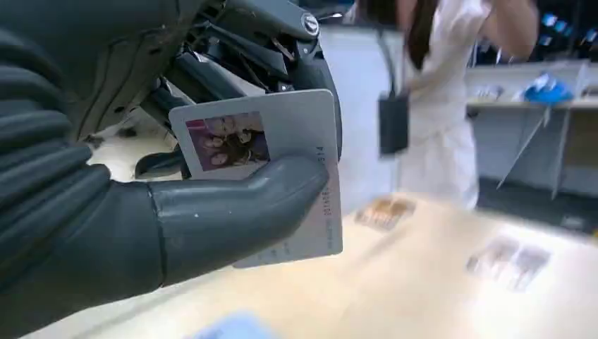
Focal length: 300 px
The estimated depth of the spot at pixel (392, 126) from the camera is 0.32 metres.
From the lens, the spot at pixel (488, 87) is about 2.29 metres away.
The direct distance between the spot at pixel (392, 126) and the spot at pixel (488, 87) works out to 2.43 metres.
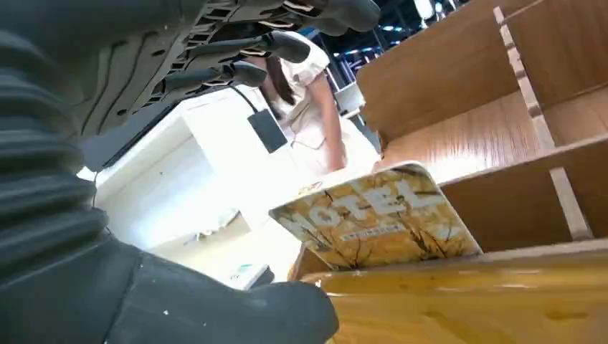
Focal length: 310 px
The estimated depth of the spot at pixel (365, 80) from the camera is 0.23 metres.
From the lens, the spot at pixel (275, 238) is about 0.43 metres away.
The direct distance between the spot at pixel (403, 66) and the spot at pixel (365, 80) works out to 0.03 metres.
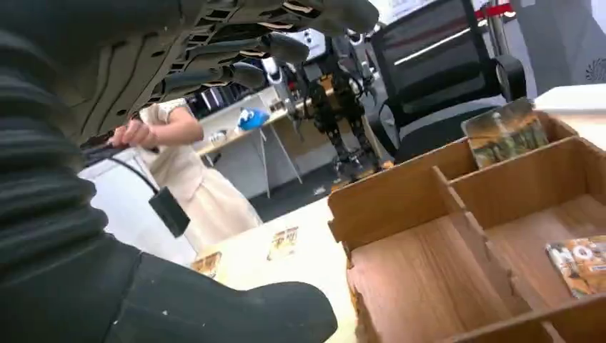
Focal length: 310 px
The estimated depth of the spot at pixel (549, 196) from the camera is 0.24 metres.
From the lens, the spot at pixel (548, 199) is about 0.24 metres away.
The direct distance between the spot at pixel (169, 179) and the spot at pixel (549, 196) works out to 0.98 metres.
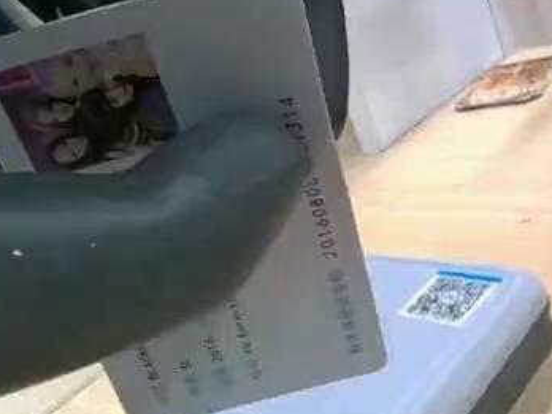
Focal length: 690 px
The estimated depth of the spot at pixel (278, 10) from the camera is 0.12 metres.
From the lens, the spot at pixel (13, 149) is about 0.13 metres away.
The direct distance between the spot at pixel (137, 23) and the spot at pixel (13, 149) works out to 0.03 metres.
